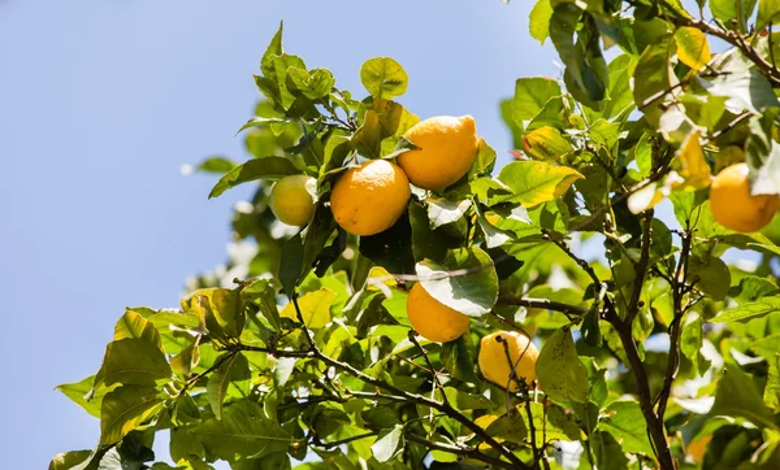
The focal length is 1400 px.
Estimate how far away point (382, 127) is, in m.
1.209
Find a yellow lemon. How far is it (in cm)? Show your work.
Position in the image: (369, 197)
Edge pixels: (336, 221), (403, 173)
Apparent span = √((403 - 336)² + (221 - 173)²) = 82 px
True span ≈ 6.8 cm
Depth = focal length · true span / apparent span = 1400 · 6.8 / 82 = 116.1 cm
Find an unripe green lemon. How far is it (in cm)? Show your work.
Position in the image: (294, 199)
Edge pixels: (286, 223), (303, 174)
Apparent span = √((303 - 286)² + (223 - 174)²) = 52 px
True span ≈ 4.4 cm
Depth = focal length · true span / apparent span = 1400 · 4.4 / 52 = 118.5 cm
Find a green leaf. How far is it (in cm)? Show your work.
Position in the image: (242, 432)
Edge pixels: (191, 431), (290, 436)
Apparent span = √((290 - 191)² + (436 - 431)²) = 99 px
True span ≈ 9.0 cm
Depth = focal length · true span / apparent span = 1400 · 9.0 / 99 = 127.3 cm
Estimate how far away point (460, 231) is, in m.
1.165
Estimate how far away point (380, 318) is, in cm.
134.1
